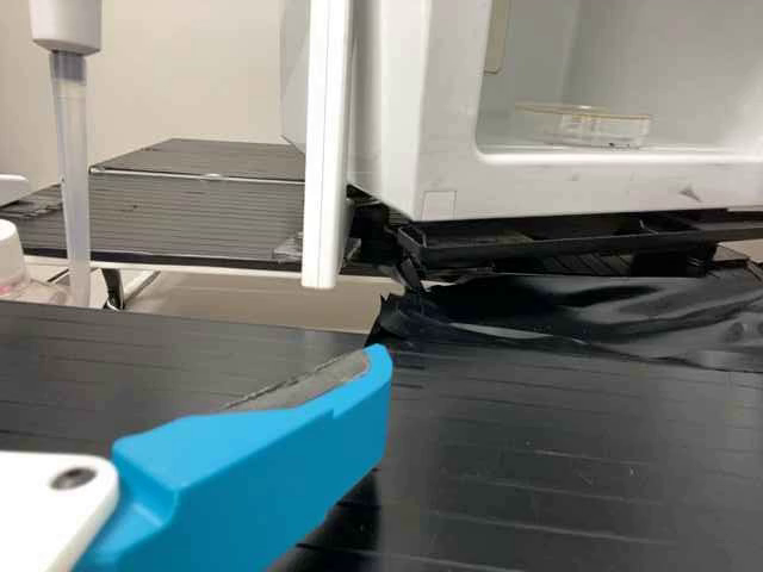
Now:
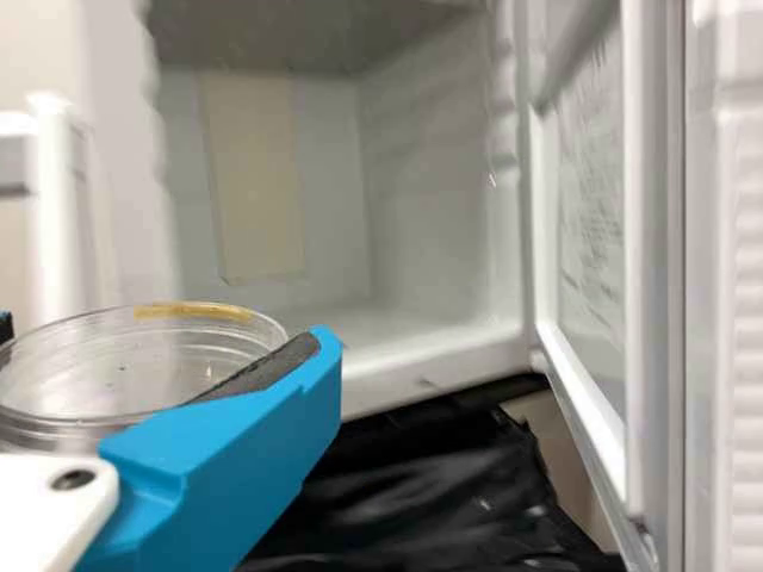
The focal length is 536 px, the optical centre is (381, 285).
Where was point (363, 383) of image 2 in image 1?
[638, 174]
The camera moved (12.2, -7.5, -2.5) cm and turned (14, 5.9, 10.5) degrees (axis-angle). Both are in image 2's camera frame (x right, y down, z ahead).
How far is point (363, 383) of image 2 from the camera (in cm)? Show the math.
Same point in image 1: (638, 174)
Lens distortion: small
With the camera's turn undone = (638, 174) rotated by (-14, -5.9, -10.5) degrees = (556, 271)
Parallax in x = 556 − 363 = 193 px
Pixels from centre = 556 − 381 = 175 px
Depth = (focal length × move right − pixels from centre × move ahead) ÷ parallax = (536 × 12.2 − 175 × (-2.5)) ÷ 193 = (6539.2 − (-437.5)) ÷ 193 = 6976.7 ÷ 193 = 36.1 cm
